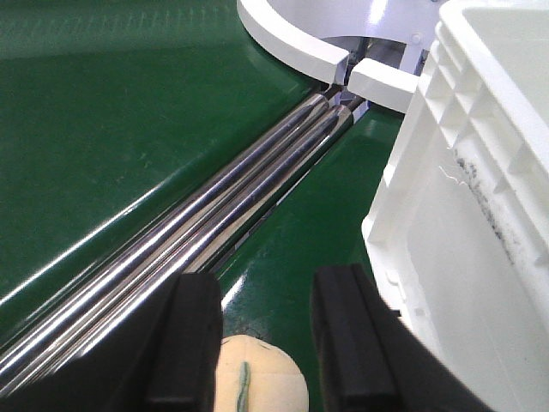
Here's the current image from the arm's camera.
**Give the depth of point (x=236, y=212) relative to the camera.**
around 43.8 cm

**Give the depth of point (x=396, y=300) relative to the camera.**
around 35.6 cm

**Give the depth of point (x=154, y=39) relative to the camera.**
around 66.3 cm

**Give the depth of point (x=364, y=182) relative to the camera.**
around 47.0 cm

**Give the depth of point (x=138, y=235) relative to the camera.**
around 42.8 cm

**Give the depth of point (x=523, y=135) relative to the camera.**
around 18.4 cm

